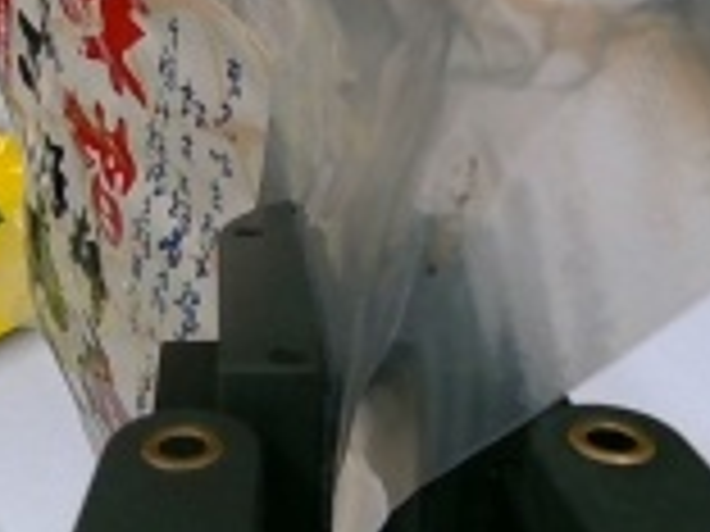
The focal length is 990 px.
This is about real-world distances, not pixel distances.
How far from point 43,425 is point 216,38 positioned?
321 millimetres

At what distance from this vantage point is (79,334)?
0.625 feet

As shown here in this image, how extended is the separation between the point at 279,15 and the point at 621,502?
0.180 feet

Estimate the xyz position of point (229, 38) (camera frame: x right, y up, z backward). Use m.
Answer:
(-0.014, 0.025, -0.107)

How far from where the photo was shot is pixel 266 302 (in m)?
0.089

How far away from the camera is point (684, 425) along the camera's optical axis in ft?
1.337

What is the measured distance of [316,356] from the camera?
0.271 feet

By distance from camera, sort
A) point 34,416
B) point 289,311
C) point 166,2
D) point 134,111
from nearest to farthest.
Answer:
point 289,311 < point 166,2 < point 134,111 < point 34,416

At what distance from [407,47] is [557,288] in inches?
0.94

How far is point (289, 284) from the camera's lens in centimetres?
9.1

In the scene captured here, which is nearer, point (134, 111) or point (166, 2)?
point (166, 2)

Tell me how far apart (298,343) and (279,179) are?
2.8 cm

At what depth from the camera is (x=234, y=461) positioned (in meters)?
0.071

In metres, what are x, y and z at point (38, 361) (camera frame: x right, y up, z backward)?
(-0.136, -0.041, -0.415)

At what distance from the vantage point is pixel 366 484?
0.087m

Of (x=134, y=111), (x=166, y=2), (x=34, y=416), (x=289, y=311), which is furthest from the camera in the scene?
(x=34, y=416)

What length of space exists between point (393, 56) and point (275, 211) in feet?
0.085

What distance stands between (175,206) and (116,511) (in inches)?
2.99

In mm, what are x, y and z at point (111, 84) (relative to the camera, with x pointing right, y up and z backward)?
(-36, 27, -144)

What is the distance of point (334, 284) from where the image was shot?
92 mm

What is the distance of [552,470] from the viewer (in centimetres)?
7.2
